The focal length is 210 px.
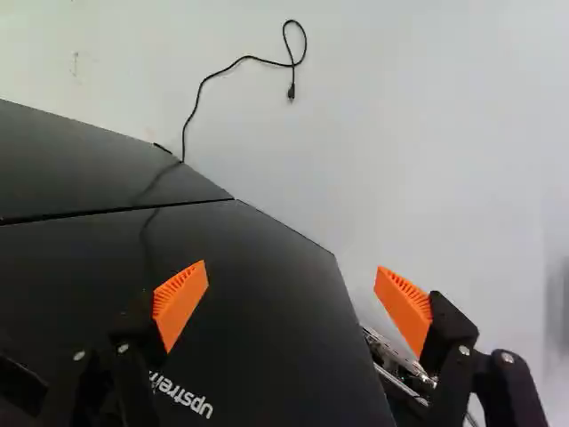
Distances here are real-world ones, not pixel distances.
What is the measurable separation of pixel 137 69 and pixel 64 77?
36.7 centimetres

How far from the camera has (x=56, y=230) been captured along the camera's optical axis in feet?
0.723

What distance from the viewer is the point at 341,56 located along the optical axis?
2.587ft

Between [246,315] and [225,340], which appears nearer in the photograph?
[225,340]

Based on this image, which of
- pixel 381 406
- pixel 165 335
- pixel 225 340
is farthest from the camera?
pixel 381 406

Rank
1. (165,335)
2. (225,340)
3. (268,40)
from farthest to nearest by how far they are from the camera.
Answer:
(268,40) → (225,340) → (165,335)

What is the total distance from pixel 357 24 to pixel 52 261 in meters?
1.063

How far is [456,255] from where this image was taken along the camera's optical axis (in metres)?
0.865

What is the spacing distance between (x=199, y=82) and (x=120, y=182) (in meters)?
0.662

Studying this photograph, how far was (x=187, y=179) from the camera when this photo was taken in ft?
2.299

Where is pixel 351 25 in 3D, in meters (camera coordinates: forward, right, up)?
(0.768, 0.212, 0.731)

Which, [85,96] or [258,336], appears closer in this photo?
[258,336]

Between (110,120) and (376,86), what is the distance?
43.92 inches

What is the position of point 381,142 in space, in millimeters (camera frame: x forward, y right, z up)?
(824, 342, 314)

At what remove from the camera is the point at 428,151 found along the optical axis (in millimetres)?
812

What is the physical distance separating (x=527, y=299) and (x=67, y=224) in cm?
142.7

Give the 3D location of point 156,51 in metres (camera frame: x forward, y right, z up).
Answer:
(0.841, -0.560, 0.701)

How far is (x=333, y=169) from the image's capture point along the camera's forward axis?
0.855 meters

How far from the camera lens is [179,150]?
2.944 feet

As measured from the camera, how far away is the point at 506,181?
80.3 centimetres

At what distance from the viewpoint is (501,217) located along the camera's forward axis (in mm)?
825

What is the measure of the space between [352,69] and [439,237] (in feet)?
2.418

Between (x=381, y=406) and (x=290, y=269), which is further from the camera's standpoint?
(x=290, y=269)
